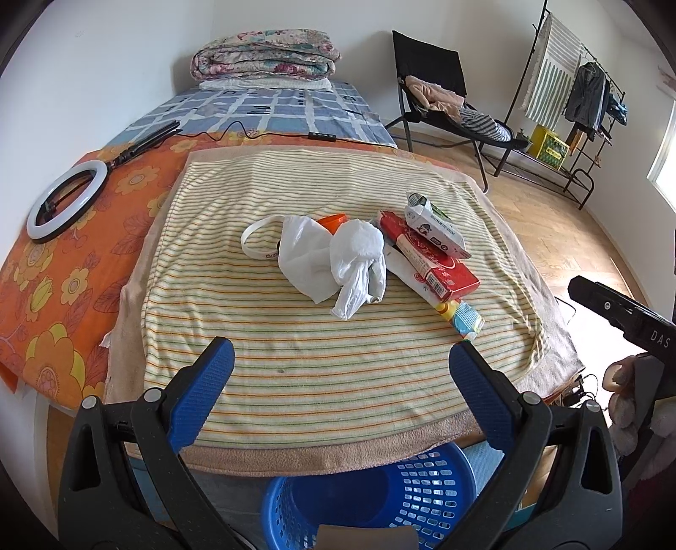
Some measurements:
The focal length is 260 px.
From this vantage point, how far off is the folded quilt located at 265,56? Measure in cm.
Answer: Around 89.7cm.
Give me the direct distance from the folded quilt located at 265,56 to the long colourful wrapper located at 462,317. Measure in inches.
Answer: Straight line: 51.9in.
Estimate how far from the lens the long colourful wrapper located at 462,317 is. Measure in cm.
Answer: I'd estimate 27.3cm.
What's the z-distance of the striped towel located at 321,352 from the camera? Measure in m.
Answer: Roughly 0.239m.
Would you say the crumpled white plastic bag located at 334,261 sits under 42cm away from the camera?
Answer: yep
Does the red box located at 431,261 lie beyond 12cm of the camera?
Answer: yep
